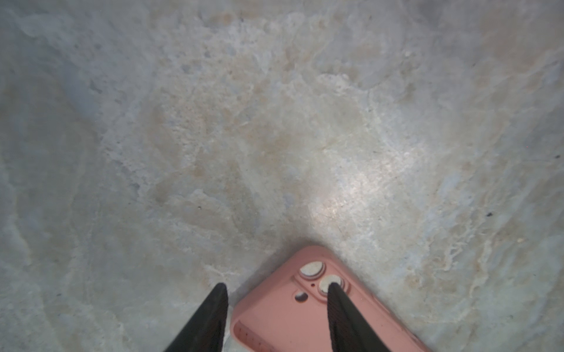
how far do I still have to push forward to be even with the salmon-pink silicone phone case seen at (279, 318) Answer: Around 0.4 in to go.
